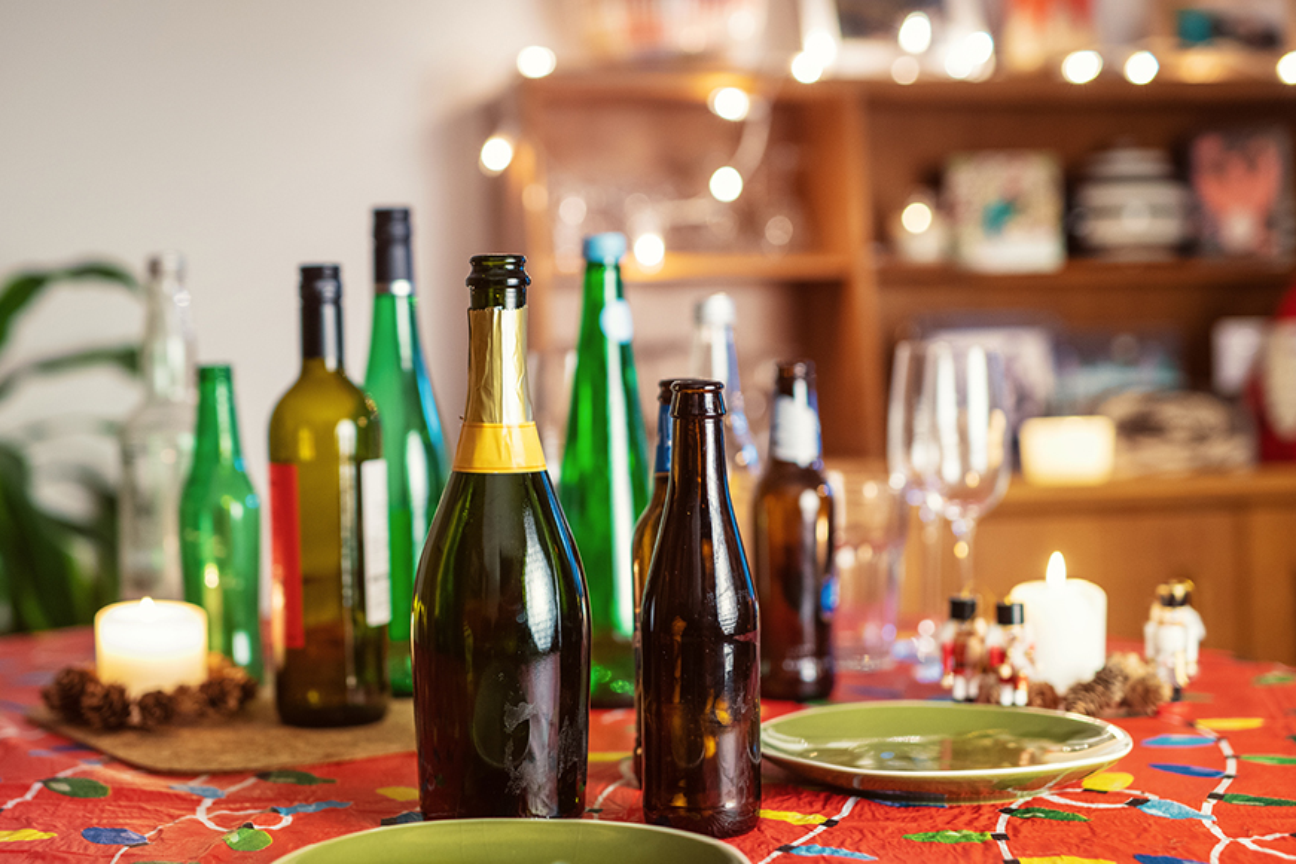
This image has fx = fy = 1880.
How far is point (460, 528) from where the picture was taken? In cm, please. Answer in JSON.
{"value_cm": 99.3}
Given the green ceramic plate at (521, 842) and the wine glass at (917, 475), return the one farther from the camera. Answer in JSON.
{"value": "wine glass"}
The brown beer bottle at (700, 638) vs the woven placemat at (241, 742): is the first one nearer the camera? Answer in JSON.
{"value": true}
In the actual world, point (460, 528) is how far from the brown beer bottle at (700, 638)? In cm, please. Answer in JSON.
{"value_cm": 14.1}
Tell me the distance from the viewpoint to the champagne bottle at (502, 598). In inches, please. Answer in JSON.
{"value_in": 38.3}
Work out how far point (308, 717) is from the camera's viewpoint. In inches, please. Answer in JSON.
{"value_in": 47.7}
